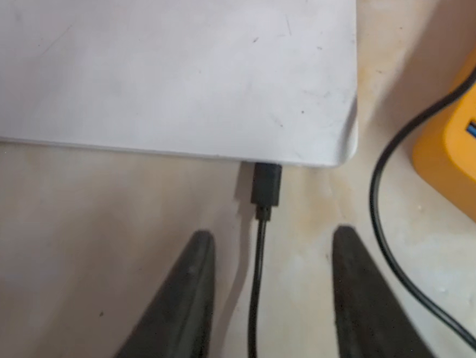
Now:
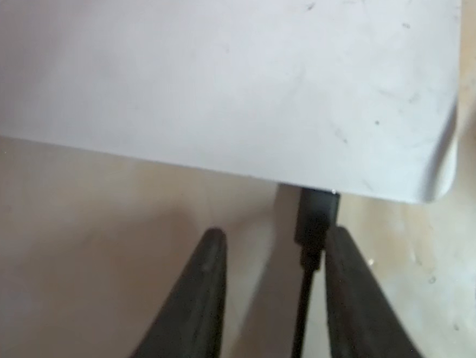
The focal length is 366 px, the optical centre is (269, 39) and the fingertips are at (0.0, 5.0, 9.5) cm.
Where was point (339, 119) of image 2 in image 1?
[276, 111]
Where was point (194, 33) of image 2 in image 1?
[176, 62]
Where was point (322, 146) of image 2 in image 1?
[266, 130]
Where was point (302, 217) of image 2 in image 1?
[255, 183]
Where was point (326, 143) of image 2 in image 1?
[268, 128]
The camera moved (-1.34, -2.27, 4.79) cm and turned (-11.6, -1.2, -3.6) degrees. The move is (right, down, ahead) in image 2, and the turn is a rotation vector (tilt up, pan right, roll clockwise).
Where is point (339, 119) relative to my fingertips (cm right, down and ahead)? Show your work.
Match in image 1: (276, 111)
Lens distortion: small
Without the rotation = (276, 111) rotated by (11.6, 1.2, 3.6) degrees = (281, 37)
Parallax in y = 37 - 119 = -82 px
Pixels from centre = 37 - 39 = -2 px
Depth = (focal length * move down - pixels from centre * move ahead) / parallax = (366 * (-2.27) - (-2) * 4.79) / (-82) = (-830.82 - (-9.58)) / (-82) = -821.24 / (-82) = 10.0 cm
Right of the camera ~ 1.9 cm
Down from the camera ~ 2.0 cm
Offset = (right, down, depth) - fingertips = (1.9, 2.0, 10.0) - (0.0, 5.0, 9.5) = (1.9, -3.0, 0.5) cm
Would closing now pinch that exact spot? no
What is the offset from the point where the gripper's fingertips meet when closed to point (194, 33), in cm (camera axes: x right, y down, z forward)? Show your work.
Match in image 1: (176, 62)
Lens distortion: small
Without the rotation = (176, 62) rotated by (11.6, 1.2, 3.6) degrees = (184, -18)
Parallax in y = -18 - 33 = -51 px
Pixels from centre = -18 - 39 = -57 px
Depth = (focal length * move down - pixels from centre * move ahead) / parallax = (366 * (-2.27) - (-57) * 4.79) / (-51) = (-830.82 - (-273.03)) / (-51) = -557.79 / (-51) = 10.9 cm
Right of the camera = (x - centre x) * depth / focal length = (194 - 269) * 10.9 / 366 = -2.2 cm
Down from the camera = (y - centre y) * depth / focal length = (33 - 39) * 10.9 / 366 = -0.2 cm
Offset = (right, down, depth) - fingertips = (-2.2, -0.2, 10.9) - (0.0, 5.0, 9.5) = (-2.2, -5.2, 1.4) cm
Would closing now pinch that exact spot? no
